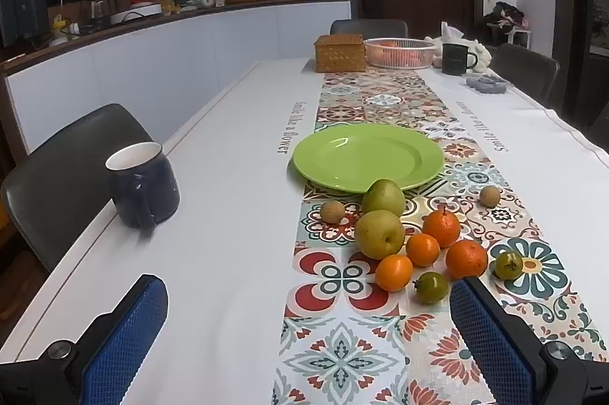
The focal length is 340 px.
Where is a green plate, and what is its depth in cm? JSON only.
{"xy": [347, 157], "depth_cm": 51.7}
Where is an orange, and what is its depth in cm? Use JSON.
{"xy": [394, 270], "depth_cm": 28.5}
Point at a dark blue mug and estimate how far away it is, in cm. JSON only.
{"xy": [139, 172], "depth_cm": 36.9}
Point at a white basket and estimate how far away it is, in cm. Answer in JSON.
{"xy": [382, 52], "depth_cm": 106.3}
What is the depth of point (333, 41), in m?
1.064
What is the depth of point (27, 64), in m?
0.688
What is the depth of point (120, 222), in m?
0.416
